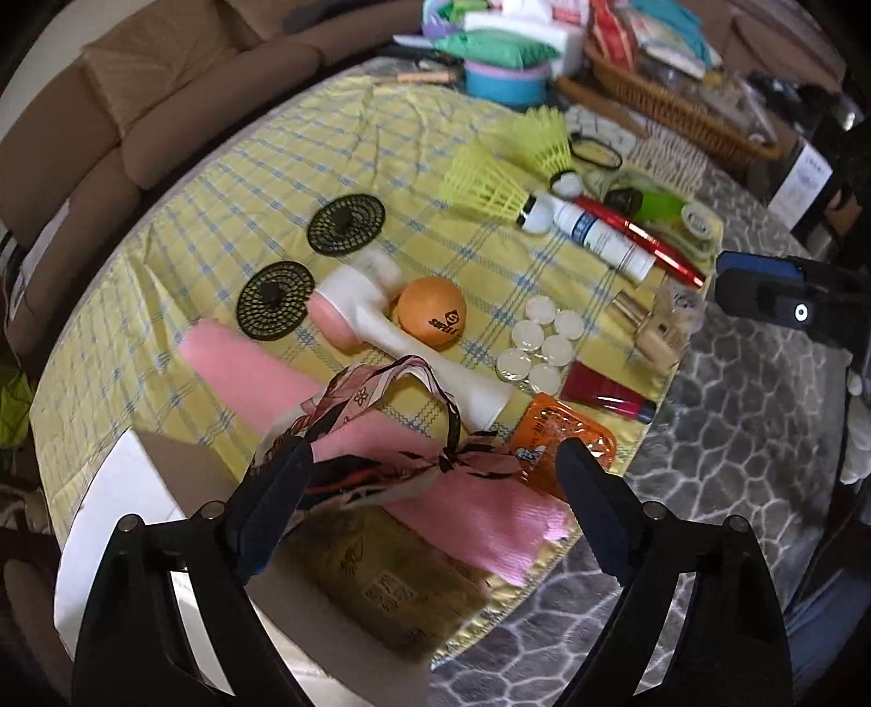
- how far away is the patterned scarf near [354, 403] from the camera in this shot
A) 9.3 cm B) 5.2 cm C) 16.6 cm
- C
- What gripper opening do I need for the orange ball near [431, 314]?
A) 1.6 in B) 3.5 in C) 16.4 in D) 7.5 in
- A
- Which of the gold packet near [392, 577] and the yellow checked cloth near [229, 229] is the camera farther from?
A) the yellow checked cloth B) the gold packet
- A
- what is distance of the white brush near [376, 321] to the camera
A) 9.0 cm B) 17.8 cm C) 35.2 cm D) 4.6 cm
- B
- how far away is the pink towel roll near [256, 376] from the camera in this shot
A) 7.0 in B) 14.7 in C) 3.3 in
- A
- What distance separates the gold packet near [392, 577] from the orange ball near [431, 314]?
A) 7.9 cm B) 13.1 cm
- B
